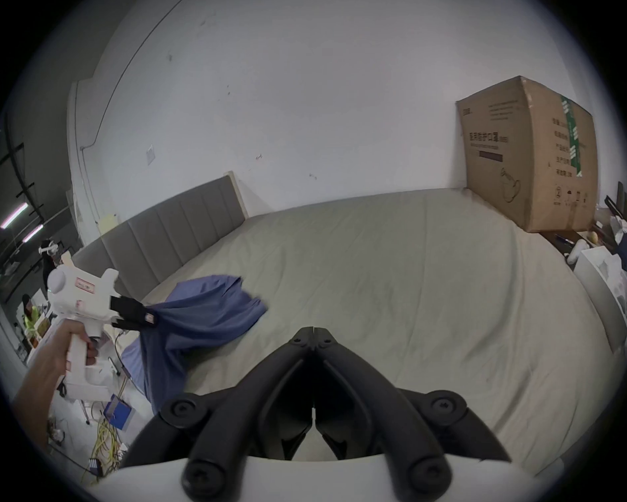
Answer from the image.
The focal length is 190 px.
Answer this for the image: the surface at x=300, y=244 closer to the camera than the surface at x=259, y=174?
(A) No
(B) Yes
Answer: B
camera to the surface at x=229, y=315 distance pls
(A) 84.8 cm
(B) 17.9 cm
(C) 184.8 cm
(D) 38.9 cm
Answer: D
How long would a straight line from the surface at x=210, y=122 to the surface at x=229, y=315 be?
(A) 143.5 cm
(B) 250.0 cm
(C) 47.3 cm
(D) 82.4 cm
Answer: A
Estimate depth: the surface at x=210, y=122.
(A) 107.4 cm
(B) 70.1 cm
Answer: A
Guess how far the surface at x=445, y=329 is from the lens.
(A) 23.9 cm
(B) 56.2 cm
(C) 36.7 cm
(D) 15.6 cm
Answer: A
How far do you reckon the surface at x=445, y=329 is from the surface at x=328, y=98?
(A) 114.6 cm
(B) 60.2 cm
Answer: A
